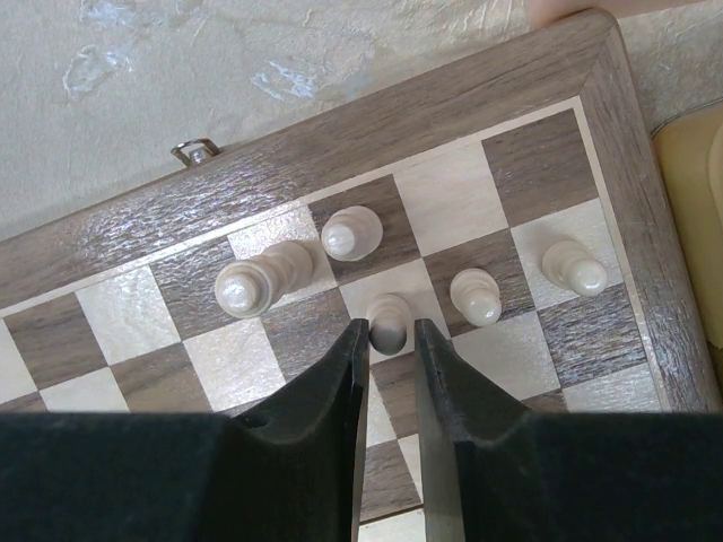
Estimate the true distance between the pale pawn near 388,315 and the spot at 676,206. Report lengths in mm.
Estimated: 102 millimetres.

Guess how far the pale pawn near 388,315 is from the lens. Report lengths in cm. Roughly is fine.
Roughly 15 centimetres from the viewpoint.

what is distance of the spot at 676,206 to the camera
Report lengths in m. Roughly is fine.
Estimated at 0.15 metres.

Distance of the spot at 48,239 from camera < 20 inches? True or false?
true

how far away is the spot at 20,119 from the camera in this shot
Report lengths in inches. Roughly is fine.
It's 8 inches away.

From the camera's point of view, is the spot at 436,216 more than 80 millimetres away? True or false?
true

